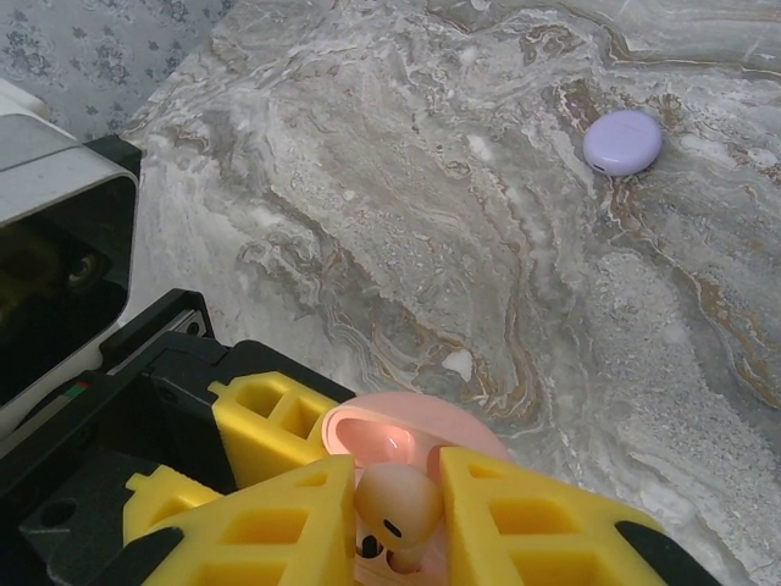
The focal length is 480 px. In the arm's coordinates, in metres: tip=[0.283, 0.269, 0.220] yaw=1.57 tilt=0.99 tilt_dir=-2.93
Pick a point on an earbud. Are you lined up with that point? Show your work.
Earbud: at (399, 507)
Where the gripper would land if lowered straight down: (397, 474)
Gap right in the image: about 0.002 m
Gap up in the image: about -0.007 m
Image right, in the arm's axes = (cos(yaw), sin(yaw)) = (cos(1.57), sin(1.57)) = (0.001, 1.000)
Image up, in the arm's axes = (-sin(yaw), cos(yaw)) = (-1.000, 0.001)
Move = gap right * image right + gap up * image up = 0.002 * (0.001, 1.000) + (-0.007) * (-1.000, 0.001) = (0.007, 0.002) m
Goal = tip + move = (0.283, 0.269) + (0.007, 0.002) = (0.290, 0.271) m
Distance to move = sqrt(0.007^2 + 0.002^2) = 0.007 m
Lined up (within 0.02 m)? 0.007 < 0.02, so yes
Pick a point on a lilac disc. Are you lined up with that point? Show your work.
Lilac disc: at (622, 143)
Where the gripper would land if lowered straight down: (397, 474)
Gap right in the image: about 0.108 m
Gap up in the image: about 0.228 m
Image right, in the arm's axes = (cos(yaw), sin(yaw)) = (cos(1.57), sin(1.57)) = (0.001, 1.000)
Image up, in the arm's axes = (-sin(yaw), cos(yaw)) = (-1.000, 0.001)
Move = gap right * image right + gap up * image up = 0.108 * (0.001, 1.000) + 0.228 * (-1.000, 0.001) = (-0.228, 0.108) m
Goal = tip + move = (0.283, 0.269) + (-0.228, 0.108) = (0.055, 0.377) m
Distance to move = sqrt((-0.228)^2 + 0.108^2) = 0.252 m
Lined up (within 0.02 m)? 0.252 >= 0.02, so no
